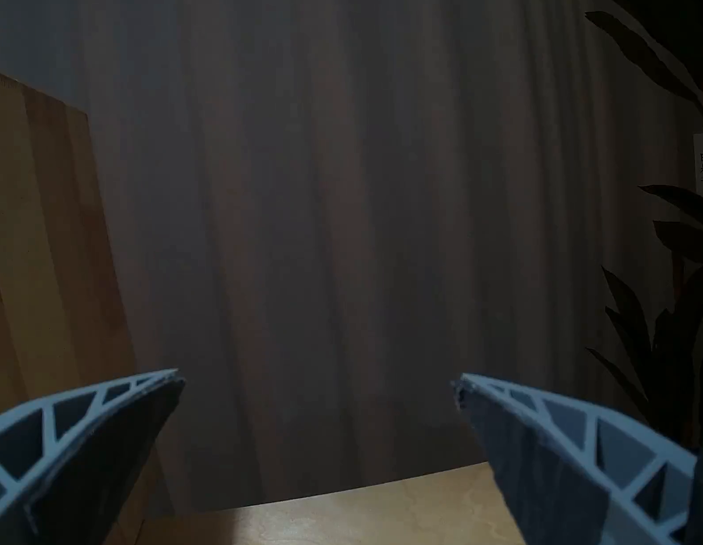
<question>Going by depth from the camera, is point 151,21 the nearer one relative to point 640,227?
(A) Yes (B) No</question>
<answer>A</answer>
<question>Depth of point 92,496 from the viewer?
(A) 7.1 cm (B) 4.7 cm</question>
<answer>A</answer>
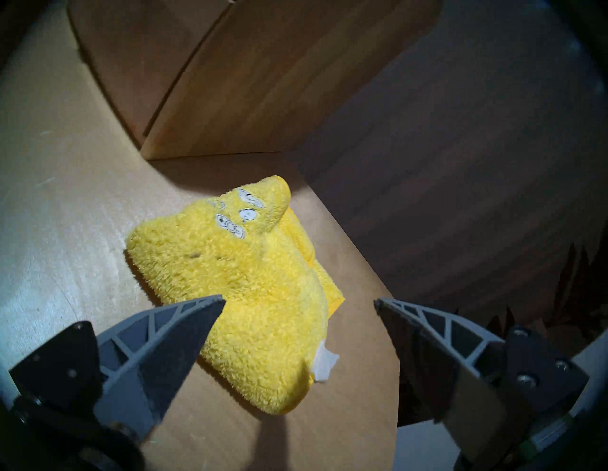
<question>Going by depth from the camera, is point 301,198 the nearer one relative to point 107,133?
(A) Yes (B) No</question>
<answer>B</answer>
<question>Depth of point 198,263 from the viewer?
(A) 15.1 cm (B) 9.0 cm</question>
<answer>A</answer>
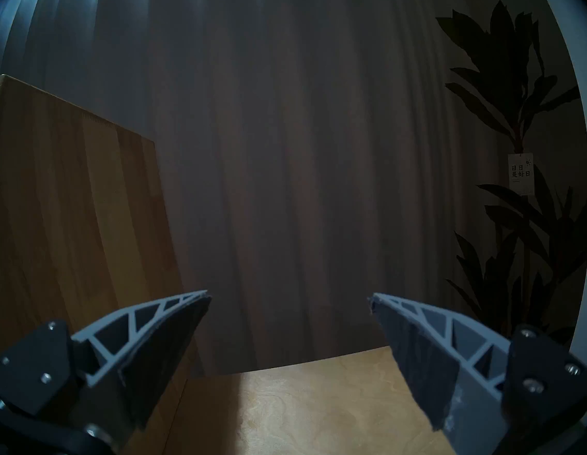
<question>Going by depth from the camera, is point 488,374 the nearer one relative to point 145,134?
(A) No (B) Yes</question>
<answer>B</answer>
<question>Depth of point 227,302 from the viewer?
(A) 96.0 cm (B) 158.8 cm (C) 58.0 cm (D) 262.7 cm</question>
<answer>A</answer>
